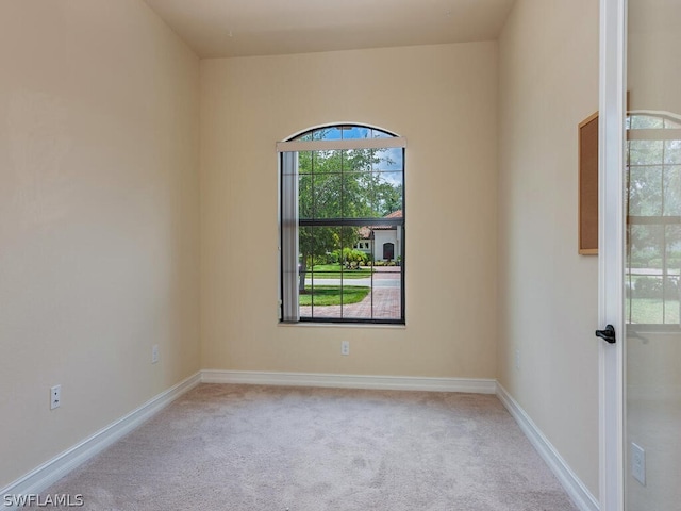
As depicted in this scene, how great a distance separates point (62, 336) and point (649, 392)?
2.62 meters

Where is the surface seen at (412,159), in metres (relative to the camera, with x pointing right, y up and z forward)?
(0.61, 0.82, 3.38)

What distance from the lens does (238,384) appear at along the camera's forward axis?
11.5 ft

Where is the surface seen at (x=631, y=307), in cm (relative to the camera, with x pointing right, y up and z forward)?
(103, -18, 140)

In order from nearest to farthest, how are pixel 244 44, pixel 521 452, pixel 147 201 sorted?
pixel 521 452 → pixel 147 201 → pixel 244 44

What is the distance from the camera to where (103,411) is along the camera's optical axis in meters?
2.39

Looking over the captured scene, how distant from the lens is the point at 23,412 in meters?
1.86

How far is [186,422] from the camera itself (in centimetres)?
273

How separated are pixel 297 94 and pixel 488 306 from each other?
8.11 ft

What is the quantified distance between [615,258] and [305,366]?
2.64m

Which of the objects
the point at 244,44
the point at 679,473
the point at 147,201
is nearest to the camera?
the point at 679,473

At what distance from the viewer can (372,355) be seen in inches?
136

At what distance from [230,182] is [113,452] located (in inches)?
88.0

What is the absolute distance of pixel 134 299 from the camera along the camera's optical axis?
2.67 m

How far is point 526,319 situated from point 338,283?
1.62m

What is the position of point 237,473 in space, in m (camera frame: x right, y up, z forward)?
(-0.54, -1.15, 2.09)

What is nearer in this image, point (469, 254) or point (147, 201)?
point (147, 201)

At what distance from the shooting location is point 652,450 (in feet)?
4.32

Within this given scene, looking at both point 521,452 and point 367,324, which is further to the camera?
point 367,324

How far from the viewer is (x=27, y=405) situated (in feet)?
6.16

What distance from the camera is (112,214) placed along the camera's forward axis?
8.04ft

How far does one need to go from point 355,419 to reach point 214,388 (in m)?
1.38
